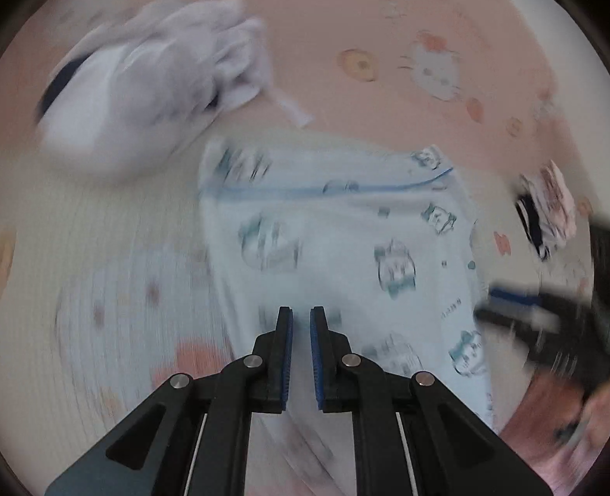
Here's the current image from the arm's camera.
Estimate the true distance between pixel 297,219 and pixel 463,318. Answer in inches.
Looks like 6.7in.
I need to know: is pixel 146,151 over 2.7in from the camera?
yes
Range to pixel 306,173 (inches)?
Roughly 7.4in from the viewpoint.
Are the camera and pixel 334,300 separated by more than 4in?
yes
From this vantage point, how far off is pixel 184,143 (inches)?
6.5in, roughly.
Does the gap between the lens and pixel 447,355 exceed 10in?
no
How far is it from pixel 306,173 over to pixel 334,300 (inches)?
They're about 4.1in apart.
Based on this photo, what's the distance between pixel 447,355 and pixel 146,151 (inches)?
Looks like 11.2in.
